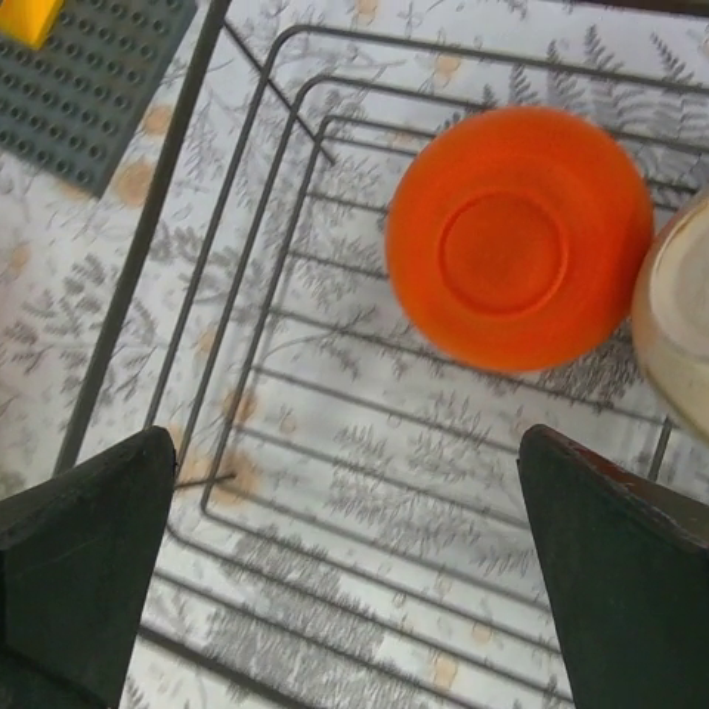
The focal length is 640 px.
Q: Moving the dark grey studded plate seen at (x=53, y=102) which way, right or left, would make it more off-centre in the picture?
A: left
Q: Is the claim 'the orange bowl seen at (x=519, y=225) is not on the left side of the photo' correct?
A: yes
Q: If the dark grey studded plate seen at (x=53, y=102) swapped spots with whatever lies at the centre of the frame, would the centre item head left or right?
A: left
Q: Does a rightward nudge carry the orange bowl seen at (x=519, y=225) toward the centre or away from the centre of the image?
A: away from the centre
